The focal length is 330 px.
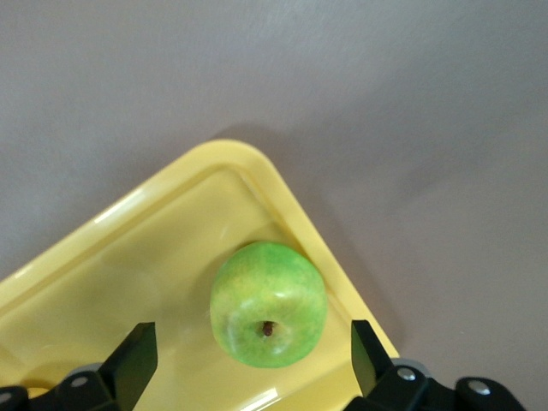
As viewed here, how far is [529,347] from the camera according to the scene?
0.328m

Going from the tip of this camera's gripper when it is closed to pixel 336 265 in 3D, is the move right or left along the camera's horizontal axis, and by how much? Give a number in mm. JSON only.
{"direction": "right", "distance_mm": 54}

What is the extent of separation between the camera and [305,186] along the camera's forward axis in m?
0.251

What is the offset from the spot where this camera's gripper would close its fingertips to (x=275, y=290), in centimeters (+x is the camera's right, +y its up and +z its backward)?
(1.0, 0.9, -3.5)

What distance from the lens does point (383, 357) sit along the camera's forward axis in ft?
0.380

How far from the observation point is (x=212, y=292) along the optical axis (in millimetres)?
217

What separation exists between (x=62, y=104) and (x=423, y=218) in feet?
0.911

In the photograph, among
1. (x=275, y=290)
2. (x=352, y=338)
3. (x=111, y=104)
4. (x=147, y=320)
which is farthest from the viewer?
(x=147, y=320)

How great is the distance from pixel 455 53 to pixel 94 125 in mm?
252

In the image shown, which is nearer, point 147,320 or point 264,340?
point 264,340

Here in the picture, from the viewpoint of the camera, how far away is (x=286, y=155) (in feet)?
0.793

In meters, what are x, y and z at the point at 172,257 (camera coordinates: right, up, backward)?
(-0.080, -0.039, -0.257)

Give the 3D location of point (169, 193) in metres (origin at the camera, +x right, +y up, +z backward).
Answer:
(-0.069, 0.009, -0.215)

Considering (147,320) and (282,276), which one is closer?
(282,276)

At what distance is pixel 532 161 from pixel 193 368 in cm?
33.3

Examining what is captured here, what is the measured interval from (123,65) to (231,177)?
100 mm

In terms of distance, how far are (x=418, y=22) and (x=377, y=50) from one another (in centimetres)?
3.1

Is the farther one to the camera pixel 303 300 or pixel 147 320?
pixel 147 320

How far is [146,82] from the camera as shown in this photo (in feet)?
0.713

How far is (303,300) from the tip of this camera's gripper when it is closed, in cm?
4.8

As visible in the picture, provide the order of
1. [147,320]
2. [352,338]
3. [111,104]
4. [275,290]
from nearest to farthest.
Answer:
1. [352,338]
2. [275,290]
3. [111,104]
4. [147,320]

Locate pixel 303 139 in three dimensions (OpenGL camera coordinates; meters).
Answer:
(0.020, 0.049, -0.238)

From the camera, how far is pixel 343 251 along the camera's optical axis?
273 mm

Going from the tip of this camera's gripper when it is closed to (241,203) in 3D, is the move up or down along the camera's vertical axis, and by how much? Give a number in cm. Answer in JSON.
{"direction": "up", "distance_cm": 6.2}

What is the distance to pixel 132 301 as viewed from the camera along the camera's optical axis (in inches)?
10.54

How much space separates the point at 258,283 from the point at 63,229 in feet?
0.521

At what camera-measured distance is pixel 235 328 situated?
203 millimetres
